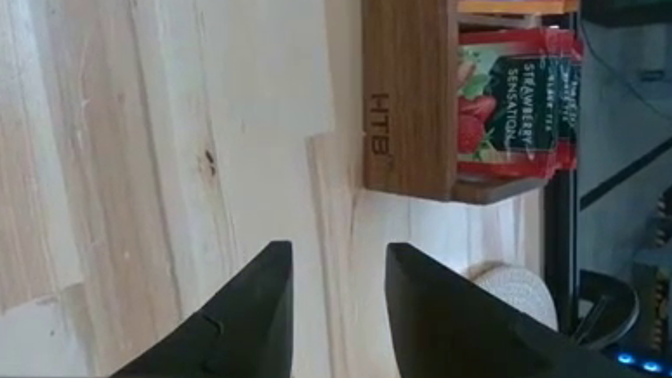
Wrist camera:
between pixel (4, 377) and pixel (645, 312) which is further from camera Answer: Pixel (645, 312).
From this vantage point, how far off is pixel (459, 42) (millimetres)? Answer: Approx. 266mm.
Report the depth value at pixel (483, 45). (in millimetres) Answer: Approx. 263mm.
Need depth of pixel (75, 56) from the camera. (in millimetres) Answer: Approx. 175mm.
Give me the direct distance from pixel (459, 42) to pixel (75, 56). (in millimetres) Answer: Approx. 171mm.
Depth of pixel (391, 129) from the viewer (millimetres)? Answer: Approx. 275mm.
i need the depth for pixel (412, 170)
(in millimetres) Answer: Approx. 272mm.
